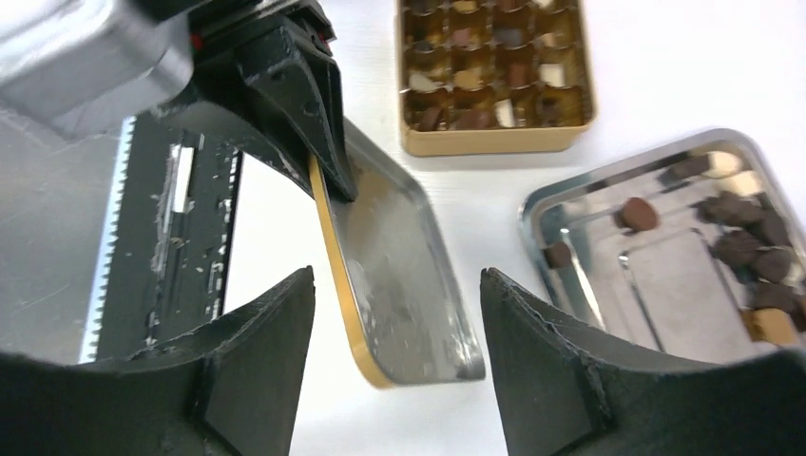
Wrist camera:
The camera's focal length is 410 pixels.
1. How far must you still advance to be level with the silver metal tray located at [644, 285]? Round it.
13 cm
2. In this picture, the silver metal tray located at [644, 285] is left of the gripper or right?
right
